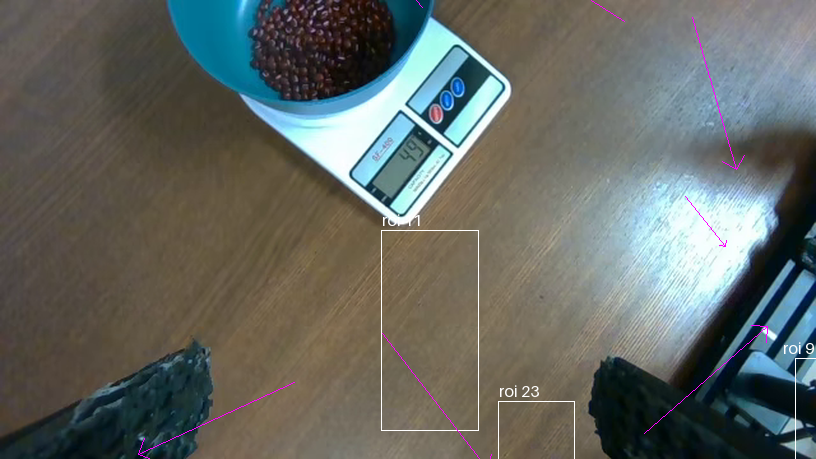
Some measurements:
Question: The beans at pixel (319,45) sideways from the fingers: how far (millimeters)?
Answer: Left 67 millimetres

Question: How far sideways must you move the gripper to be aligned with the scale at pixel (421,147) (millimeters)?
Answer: Right 10 millimetres

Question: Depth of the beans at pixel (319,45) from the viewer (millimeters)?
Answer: Roughly 310 millimetres

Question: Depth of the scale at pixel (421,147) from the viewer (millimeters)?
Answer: Roughly 333 millimetres

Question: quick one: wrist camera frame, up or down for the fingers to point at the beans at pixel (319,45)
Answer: Up

